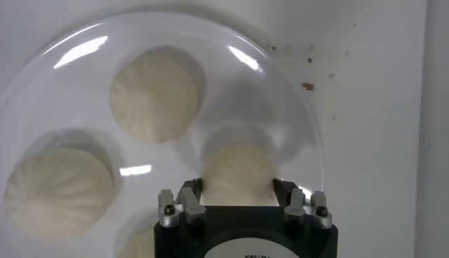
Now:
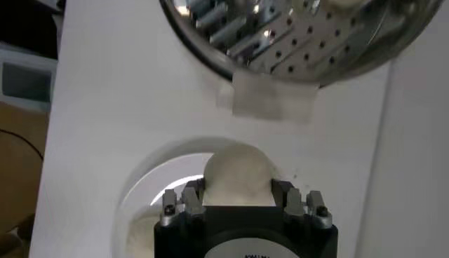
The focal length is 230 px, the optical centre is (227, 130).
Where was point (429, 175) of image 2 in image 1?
out of view
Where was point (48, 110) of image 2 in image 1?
out of view
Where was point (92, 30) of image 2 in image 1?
out of view
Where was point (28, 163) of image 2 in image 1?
out of view
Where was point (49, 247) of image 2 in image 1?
out of view
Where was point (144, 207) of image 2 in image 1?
[45, 136]
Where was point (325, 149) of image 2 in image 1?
[350, 13]
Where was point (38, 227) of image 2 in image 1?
out of view
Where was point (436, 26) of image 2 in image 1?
out of view
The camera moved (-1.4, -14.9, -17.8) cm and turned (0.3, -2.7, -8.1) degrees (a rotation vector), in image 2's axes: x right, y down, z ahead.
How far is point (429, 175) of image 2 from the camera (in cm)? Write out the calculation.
Match in image 1: out of view, so can't triangulate
Depth ~ 43.3 cm
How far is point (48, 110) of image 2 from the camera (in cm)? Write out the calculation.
Match in image 1: out of view, so can't triangulate
Depth ~ 89.0 cm
